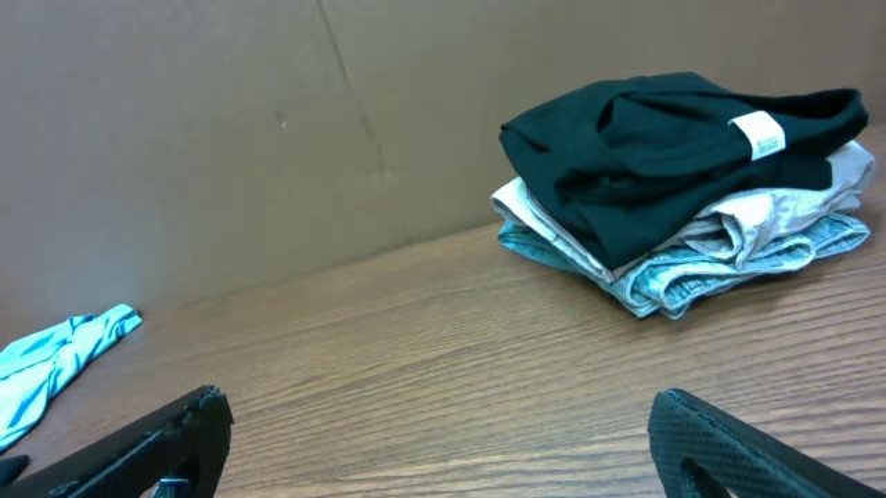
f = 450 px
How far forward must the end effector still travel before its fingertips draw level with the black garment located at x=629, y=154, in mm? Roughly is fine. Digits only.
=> 261
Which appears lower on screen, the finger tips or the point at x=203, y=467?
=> the point at x=203, y=467
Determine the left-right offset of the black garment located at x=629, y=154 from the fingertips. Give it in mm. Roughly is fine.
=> right by 140
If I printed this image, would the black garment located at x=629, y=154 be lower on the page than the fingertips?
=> no
